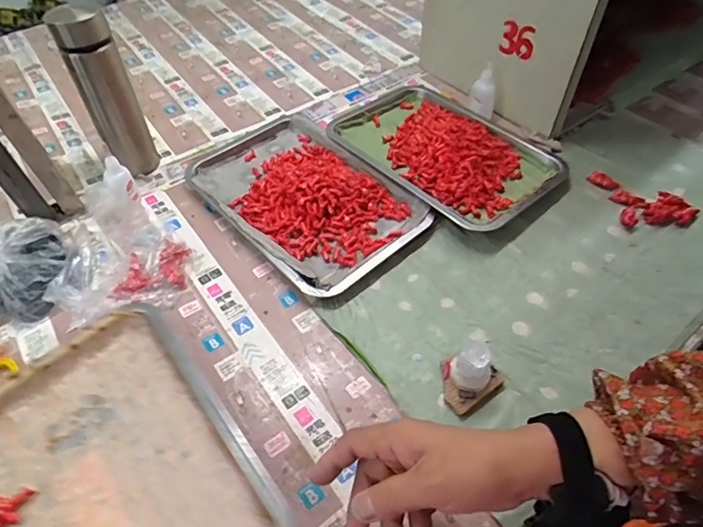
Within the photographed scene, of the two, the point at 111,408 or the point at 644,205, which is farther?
the point at 644,205

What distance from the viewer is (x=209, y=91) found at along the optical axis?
802mm

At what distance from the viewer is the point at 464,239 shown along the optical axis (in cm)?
59.2

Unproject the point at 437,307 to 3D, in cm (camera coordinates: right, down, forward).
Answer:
(9.6, 5.0, 53.9)

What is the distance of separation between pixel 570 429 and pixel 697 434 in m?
0.075

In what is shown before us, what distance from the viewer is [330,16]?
926 millimetres

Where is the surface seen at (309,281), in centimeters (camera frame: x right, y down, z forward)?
(-4.8, 2.0, 54.5)

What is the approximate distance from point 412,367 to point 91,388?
0.322 metres

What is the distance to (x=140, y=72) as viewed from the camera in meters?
0.840

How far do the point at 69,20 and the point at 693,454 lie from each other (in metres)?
0.706

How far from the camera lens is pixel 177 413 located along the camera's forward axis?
44.7 cm

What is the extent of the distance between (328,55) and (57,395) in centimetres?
66.8

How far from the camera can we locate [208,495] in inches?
15.86

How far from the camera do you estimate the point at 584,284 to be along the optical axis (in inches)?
21.52

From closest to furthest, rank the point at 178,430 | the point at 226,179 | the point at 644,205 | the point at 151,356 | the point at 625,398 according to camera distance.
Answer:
the point at 625,398 → the point at 178,430 → the point at 151,356 → the point at 644,205 → the point at 226,179

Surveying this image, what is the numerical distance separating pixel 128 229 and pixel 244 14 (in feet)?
1.930

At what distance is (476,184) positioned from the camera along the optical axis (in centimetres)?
60.8

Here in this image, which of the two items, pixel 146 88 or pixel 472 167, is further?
pixel 146 88

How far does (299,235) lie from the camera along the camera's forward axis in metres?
0.600

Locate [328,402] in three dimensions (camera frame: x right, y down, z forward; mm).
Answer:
(-23, 137, 472)

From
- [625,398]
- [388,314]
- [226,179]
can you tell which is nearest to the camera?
[625,398]

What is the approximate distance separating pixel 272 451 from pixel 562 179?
47.5 centimetres

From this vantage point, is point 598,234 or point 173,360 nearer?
point 173,360
